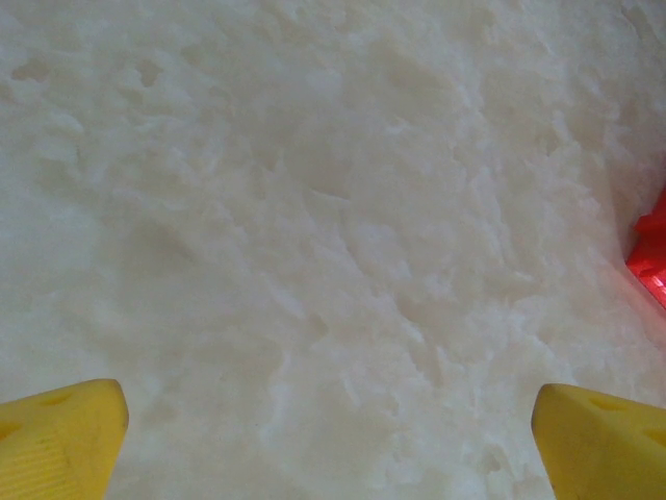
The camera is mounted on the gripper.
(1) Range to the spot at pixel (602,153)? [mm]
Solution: 300
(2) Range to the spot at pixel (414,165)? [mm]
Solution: 239
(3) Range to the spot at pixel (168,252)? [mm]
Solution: 183
